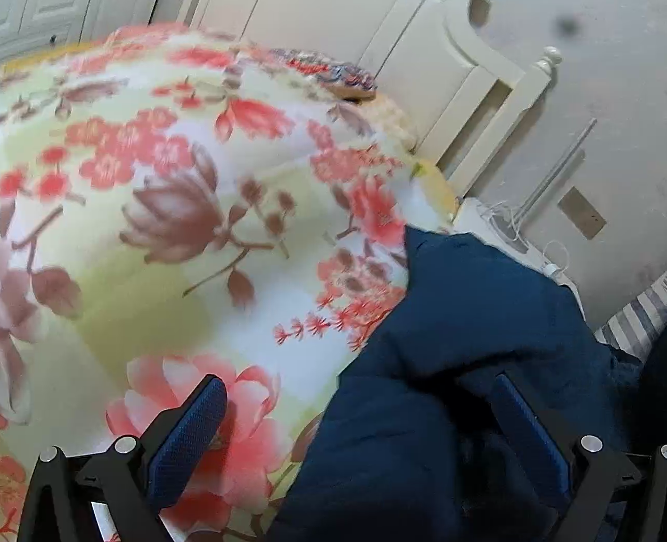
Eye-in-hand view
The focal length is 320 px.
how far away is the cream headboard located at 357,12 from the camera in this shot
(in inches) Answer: 30.1 in.
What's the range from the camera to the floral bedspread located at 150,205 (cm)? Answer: 12.3 cm.
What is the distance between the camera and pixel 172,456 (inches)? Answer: 2.7 in.
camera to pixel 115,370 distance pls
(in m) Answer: 0.095 m.
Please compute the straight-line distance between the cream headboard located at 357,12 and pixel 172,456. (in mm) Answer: 1122 mm.
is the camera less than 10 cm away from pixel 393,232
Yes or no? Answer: No.
